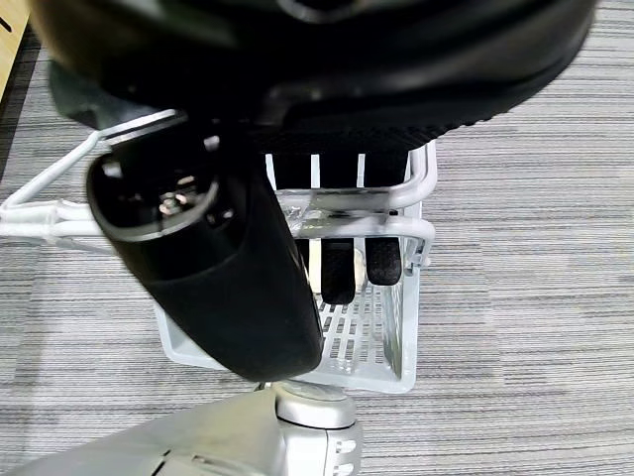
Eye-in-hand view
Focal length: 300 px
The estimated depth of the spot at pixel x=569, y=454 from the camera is 55.2 centimetres.
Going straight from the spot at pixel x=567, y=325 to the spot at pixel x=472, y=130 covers 48.6 centimetres.
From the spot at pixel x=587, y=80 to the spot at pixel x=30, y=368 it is 147.8 centimetres.
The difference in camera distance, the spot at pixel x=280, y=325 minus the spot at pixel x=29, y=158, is -62.8 centimetres.
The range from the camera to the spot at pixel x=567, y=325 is 61.4 centimetres.
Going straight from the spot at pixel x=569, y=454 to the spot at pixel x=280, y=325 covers 77.6 centimetres.
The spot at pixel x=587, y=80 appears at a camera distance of 78.0 centimetres.
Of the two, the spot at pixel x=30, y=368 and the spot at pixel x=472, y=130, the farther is the spot at pixel x=472, y=130.
